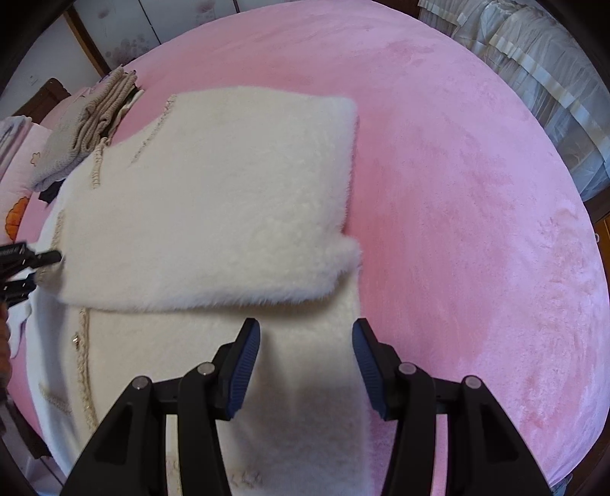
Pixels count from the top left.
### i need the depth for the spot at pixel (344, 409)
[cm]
11.7 cm

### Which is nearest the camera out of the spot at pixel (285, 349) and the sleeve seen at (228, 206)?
the spot at pixel (285, 349)

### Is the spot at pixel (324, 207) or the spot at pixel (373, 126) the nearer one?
the spot at pixel (324, 207)

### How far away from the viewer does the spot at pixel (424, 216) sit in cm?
14.9 cm

